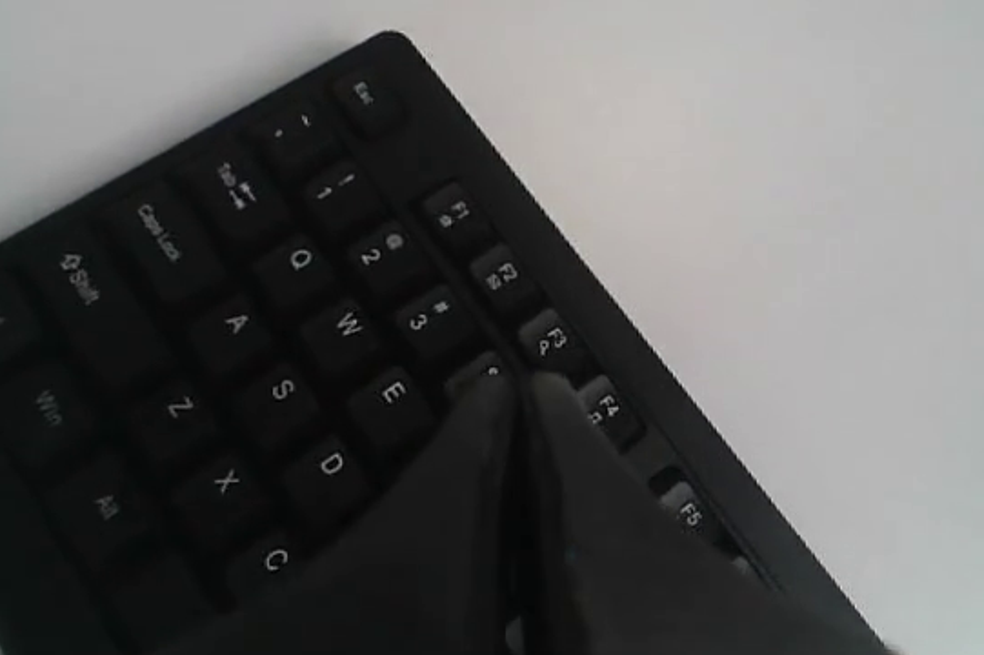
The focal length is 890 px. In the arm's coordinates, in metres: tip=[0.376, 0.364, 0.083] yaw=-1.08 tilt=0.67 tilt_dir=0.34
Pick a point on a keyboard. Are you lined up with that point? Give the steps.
Keyboard: pixel (188, 373)
Going straight down, the gripper lands at: (450, 501)
Gap right in the image ≈ -0.060 m
Gap up in the image ≈ 0.026 m
Image right, in the arm's axes = (cos(yaw), sin(yaw)) = (cos(-1.08), sin(-1.08)) = (0.471, -0.882)
Image up, in the arm's axes = (-sin(yaw), cos(yaw)) = (0.882, 0.471)
Move = gap right × image right + gap up × image up = -0.060 × (0.471, -0.882) + 0.026 × (0.882, 0.471) = (-0.005, 0.065) m
New position = tip + move = (0.376, 0.364) + (-0.005, 0.065) = (0.371, 0.429) m
Distance to move = √((-0.005)² + 0.065²) = 0.065 m
Lined up (within 0.02 m)? 0.065 ≥ 0.02, so no
